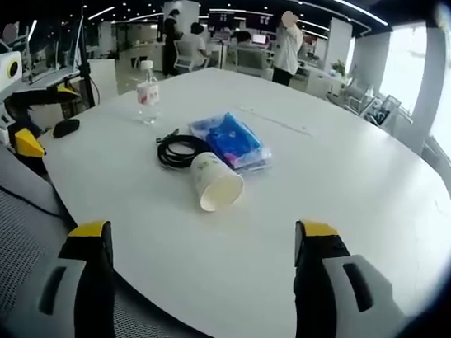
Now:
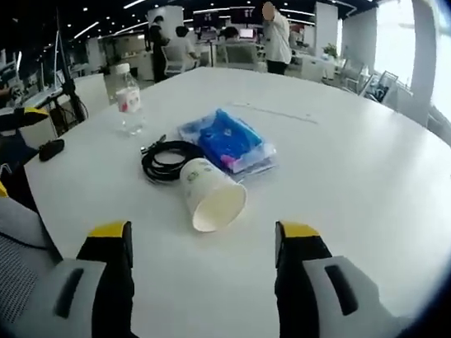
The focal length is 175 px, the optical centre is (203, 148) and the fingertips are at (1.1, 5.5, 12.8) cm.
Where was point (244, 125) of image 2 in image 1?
[247, 130]
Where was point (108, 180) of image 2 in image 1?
[123, 162]
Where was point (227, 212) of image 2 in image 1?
[227, 197]
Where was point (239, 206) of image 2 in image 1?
[237, 194]
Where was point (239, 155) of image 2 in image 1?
[240, 154]
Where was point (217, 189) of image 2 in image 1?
[221, 177]
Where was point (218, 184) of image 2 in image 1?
[223, 174]
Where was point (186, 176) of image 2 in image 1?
[198, 165]
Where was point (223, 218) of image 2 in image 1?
[223, 202]
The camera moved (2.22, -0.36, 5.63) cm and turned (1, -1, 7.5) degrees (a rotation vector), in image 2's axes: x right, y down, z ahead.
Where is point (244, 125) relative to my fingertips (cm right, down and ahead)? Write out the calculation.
Same point in image 1: (247, 130)
Lens distortion: small
Without the rotation = (247, 130) rotated by (-1, 1, -7.5) degrees = (248, 127)
Shift in x = 248 - 244 = 4 px, too small to triangulate
Estimated depth ≈ 30.5 cm
Right of the camera ≈ 7.4 cm
Down from the camera ≈ -4.1 cm
Offset = (right, down, depth) - fingertips = (7.4, -4.1, 30.5) - (1.1, 5.5, 12.8) = (6.3, -9.6, 17.7) cm
Between the fingers? no
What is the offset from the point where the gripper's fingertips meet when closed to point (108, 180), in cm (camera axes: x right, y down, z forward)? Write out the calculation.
Same point in image 1: (123, 162)
Lens distortion: too large to triangulate
Estimated depth ≈ 29.1 cm
Right of the camera ≈ -17.9 cm
Down from the camera ≈ 6.2 cm
Offset = (right, down, depth) - fingertips = (-17.9, 6.2, 29.1) - (1.1, 5.5, 12.8) = (-19.0, 0.7, 16.3) cm
Between the fingers? no
